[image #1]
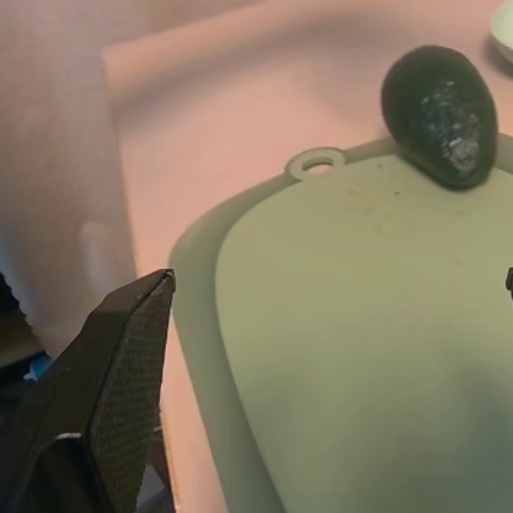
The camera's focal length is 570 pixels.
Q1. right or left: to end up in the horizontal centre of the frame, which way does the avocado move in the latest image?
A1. Left.

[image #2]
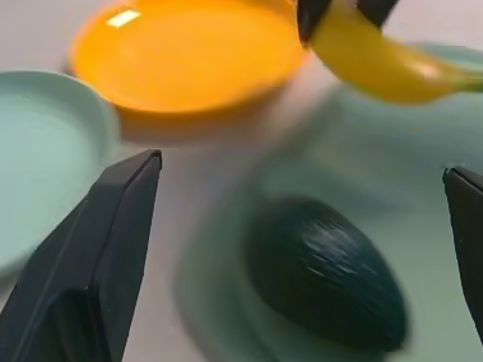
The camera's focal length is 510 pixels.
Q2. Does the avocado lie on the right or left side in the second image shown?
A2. Right.

